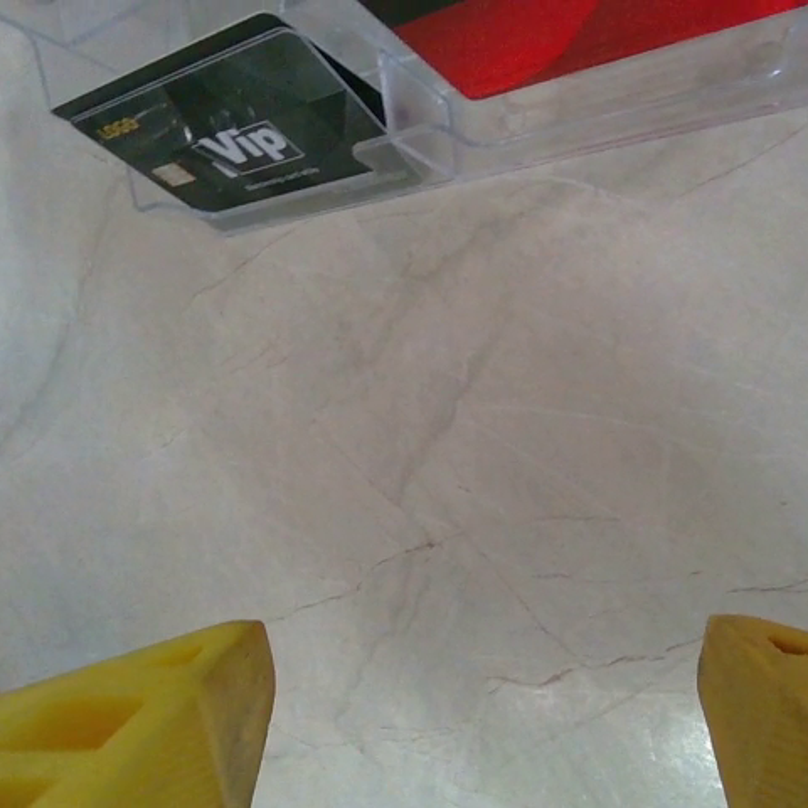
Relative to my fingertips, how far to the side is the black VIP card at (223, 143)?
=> left 7.1cm
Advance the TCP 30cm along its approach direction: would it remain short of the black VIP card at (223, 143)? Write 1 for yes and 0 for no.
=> 0
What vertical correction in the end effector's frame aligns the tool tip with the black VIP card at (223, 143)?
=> up 5.7cm
